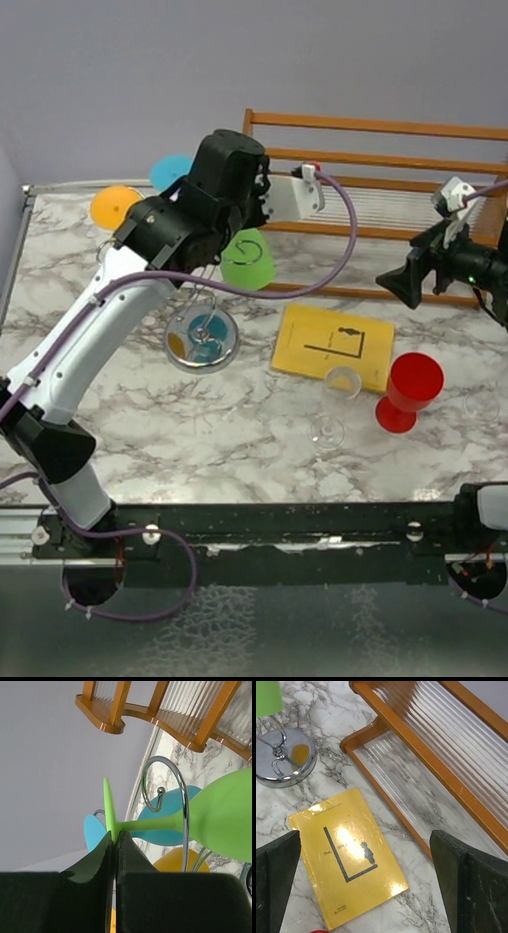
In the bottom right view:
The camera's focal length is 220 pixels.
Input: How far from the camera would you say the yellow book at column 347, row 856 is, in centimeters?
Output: Approx. 38.6 cm.
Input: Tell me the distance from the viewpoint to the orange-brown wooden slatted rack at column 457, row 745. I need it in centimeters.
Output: Approx. 49.7 cm.
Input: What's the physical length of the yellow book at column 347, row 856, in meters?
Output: Approx. 0.215 m.
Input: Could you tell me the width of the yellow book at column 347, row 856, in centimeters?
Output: Approx. 14.8 cm.
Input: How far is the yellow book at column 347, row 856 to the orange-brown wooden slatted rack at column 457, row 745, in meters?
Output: Approx. 0.348 m.
